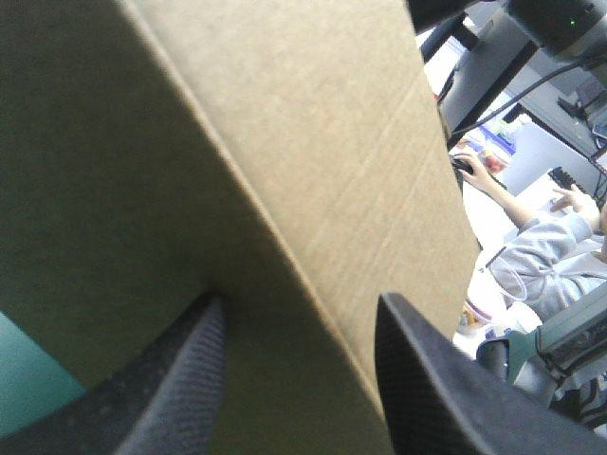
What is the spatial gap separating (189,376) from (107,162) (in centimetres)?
5.1

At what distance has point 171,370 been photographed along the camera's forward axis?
81mm

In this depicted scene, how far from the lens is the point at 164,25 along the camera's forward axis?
91 millimetres

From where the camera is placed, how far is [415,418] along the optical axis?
0.087 meters

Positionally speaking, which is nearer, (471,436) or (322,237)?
(471,436)

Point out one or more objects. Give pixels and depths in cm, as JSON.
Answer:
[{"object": "brown board", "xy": [284, 171], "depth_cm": 11.5}]

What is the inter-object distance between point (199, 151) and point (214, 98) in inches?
0.47

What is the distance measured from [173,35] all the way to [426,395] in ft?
0.268

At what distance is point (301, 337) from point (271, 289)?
17 millimetres

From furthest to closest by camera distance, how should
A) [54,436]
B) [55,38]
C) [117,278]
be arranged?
[117,278], [55,38], [54,436]

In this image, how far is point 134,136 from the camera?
3.92 inches

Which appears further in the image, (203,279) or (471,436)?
(203,279)

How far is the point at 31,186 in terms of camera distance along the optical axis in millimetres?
117

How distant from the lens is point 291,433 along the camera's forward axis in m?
0.151

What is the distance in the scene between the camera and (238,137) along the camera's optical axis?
103 millimetres

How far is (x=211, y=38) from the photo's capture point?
102mm

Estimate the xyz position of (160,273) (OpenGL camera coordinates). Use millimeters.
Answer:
(-36, -18, -122)

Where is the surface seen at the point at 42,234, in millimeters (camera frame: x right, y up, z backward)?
(-69, -8, -127)
